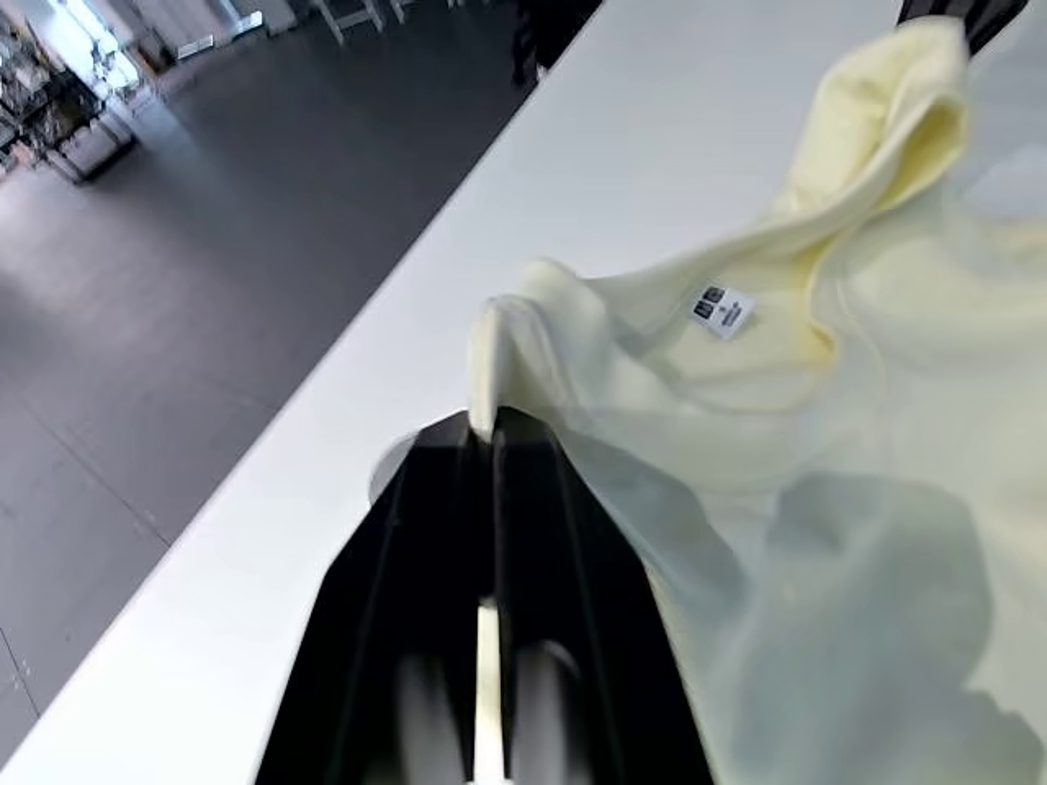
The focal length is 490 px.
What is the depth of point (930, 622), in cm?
15.2
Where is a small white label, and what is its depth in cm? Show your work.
Pixel: (722, 308)
Edges: (699, 294), (743, 323)
Size in pixels = √((743 − 699)² + (323 − 294)²) = 53 px
Real size ≈ 2.1 cm
Distance from the camera = focal length × real size ÷ size in pixels = 490 × 2.1 ÷ 53 = 19.4 cm
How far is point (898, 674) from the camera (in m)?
0.148
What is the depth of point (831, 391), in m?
0.188
